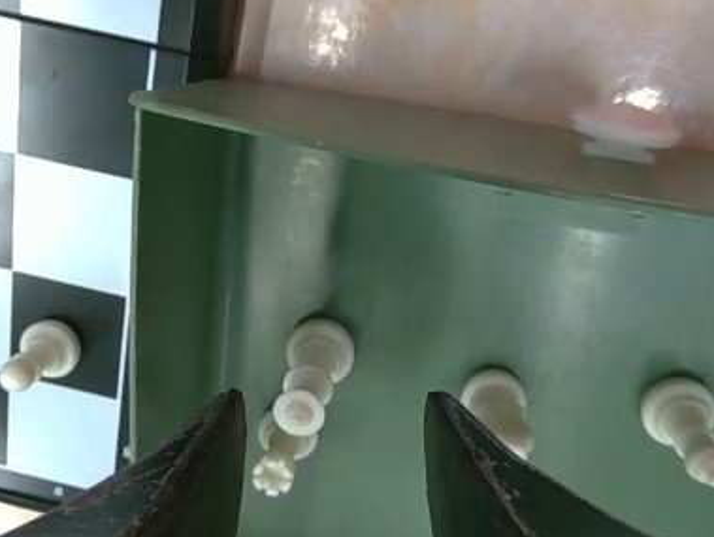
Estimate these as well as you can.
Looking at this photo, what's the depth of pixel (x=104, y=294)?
0.194 m

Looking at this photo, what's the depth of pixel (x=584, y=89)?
0.182 m

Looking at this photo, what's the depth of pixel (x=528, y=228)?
0.192 m

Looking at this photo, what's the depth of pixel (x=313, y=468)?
0.221 m

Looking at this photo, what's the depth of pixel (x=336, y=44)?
0.184 m

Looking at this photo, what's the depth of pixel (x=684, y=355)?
0.199 m

